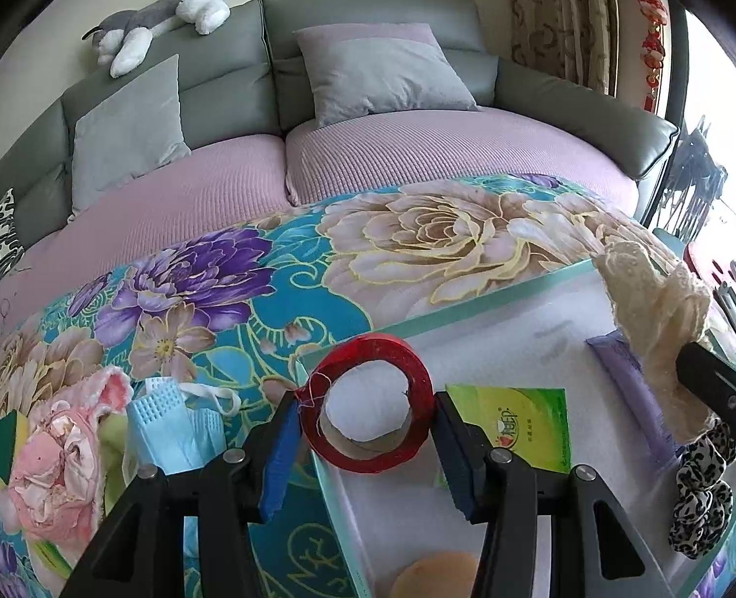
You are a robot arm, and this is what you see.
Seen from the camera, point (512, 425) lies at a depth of 11.3cm.
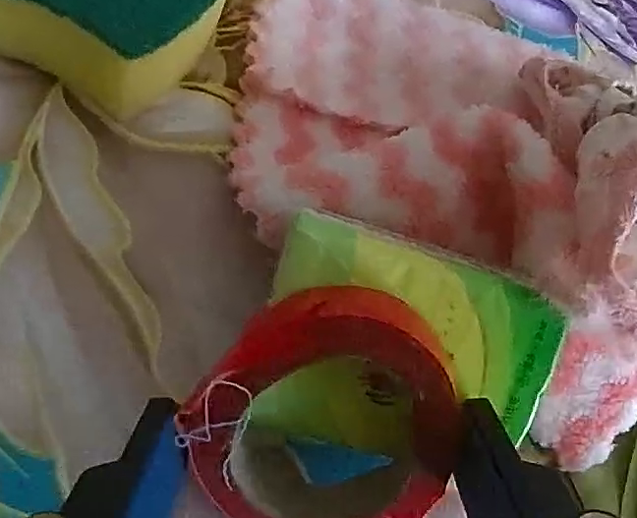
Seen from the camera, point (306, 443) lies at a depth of 13.3cm.
